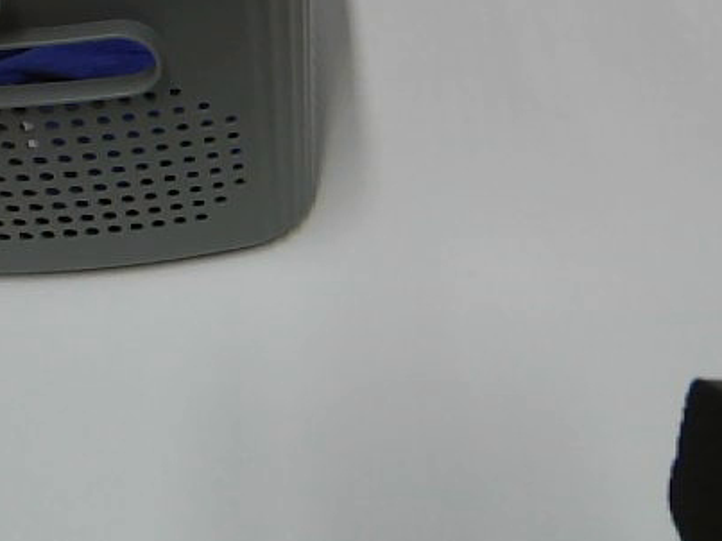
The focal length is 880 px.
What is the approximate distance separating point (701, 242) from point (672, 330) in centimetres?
5.8

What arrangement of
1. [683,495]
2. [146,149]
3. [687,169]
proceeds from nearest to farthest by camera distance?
[683,495] < [146,149] < [687,169]

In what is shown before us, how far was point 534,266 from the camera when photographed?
1.450 feet

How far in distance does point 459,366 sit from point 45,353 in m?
0.191

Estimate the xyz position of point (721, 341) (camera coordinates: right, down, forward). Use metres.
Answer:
(0.163, 0.032, 0.415)

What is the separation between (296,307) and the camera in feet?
1.399

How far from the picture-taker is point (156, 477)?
37.5 cm

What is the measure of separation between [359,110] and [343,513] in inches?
9.42

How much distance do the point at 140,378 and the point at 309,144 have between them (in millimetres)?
134

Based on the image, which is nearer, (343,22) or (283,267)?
(283,267)

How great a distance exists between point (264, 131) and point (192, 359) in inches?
4.40

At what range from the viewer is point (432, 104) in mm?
513

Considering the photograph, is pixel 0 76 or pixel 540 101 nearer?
pixel 0 76

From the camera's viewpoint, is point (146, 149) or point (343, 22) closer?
point (146, 149)

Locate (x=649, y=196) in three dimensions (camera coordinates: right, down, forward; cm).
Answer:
(15.1, -3.9, 47.0)

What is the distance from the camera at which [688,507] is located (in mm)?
123

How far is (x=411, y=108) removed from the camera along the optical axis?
0.511m

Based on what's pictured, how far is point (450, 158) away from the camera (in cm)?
48.7

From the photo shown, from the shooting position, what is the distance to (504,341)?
415mm

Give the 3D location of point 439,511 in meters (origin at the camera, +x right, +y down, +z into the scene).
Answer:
(0.031, 0.097, 0.367)

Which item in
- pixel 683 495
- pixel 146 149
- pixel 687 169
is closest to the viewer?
pixel 683 495

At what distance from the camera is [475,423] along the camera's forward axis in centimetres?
39.0

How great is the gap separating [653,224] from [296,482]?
22.4 cm
